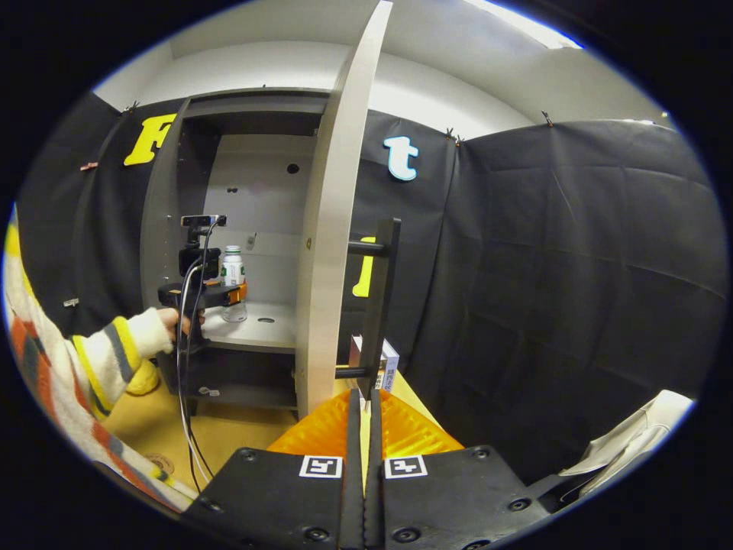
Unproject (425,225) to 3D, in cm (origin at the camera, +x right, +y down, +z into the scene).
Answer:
(26.0, -24.7, 103.7)

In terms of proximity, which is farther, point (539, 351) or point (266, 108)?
point (539, 351)

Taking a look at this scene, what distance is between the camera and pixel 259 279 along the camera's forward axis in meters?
0.714

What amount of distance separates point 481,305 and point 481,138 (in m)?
0.830

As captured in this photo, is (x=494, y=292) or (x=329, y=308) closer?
(x=329, y=308)

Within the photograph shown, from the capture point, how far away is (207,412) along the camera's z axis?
0.489m

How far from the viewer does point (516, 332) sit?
2.298 ft

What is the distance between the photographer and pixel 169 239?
434mm

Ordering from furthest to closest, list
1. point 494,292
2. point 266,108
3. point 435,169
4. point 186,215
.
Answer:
point 435,169, point 494,292, point 186,215, point 266,108

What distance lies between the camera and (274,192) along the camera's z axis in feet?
2.223

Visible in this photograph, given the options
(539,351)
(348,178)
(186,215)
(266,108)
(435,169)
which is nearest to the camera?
(348,178)

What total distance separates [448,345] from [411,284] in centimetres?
35.3

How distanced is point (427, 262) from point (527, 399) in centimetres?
77.5

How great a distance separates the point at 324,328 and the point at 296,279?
0.679 m

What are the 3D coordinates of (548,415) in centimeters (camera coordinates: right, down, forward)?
(59.7, 51.5, 50.2)

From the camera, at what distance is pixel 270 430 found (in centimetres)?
50.8

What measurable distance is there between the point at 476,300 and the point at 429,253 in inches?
12.70

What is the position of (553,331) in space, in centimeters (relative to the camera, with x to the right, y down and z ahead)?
(57.7, 19.4, 57.7)

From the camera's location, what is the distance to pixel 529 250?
0.687 m

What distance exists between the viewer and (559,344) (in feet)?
1.795

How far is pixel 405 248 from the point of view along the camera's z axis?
3.408ft

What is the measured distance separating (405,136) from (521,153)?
521mm

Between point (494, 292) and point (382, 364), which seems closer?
point (382, 364)
